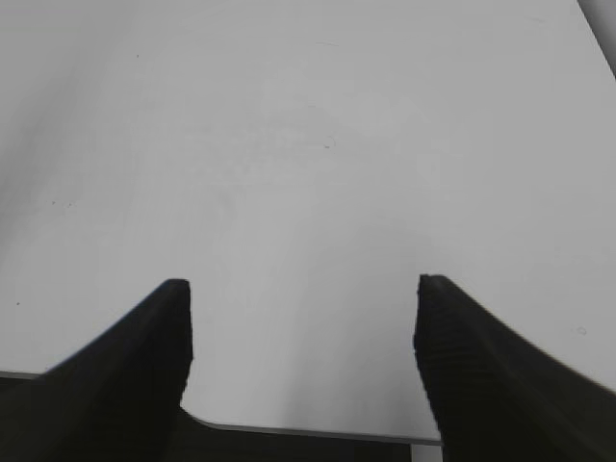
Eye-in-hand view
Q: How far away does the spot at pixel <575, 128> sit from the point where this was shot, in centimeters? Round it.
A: Estimated at 49 cm.
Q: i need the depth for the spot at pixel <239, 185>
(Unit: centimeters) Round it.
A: That's 45 cm.
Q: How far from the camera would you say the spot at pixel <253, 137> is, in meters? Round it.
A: Depth: 0.49 m.
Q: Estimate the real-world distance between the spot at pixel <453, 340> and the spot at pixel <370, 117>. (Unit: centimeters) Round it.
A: It comes to 43 cm.
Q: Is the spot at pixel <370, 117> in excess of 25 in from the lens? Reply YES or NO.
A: NO
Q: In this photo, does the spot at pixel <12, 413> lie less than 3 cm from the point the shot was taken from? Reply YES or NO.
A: NO
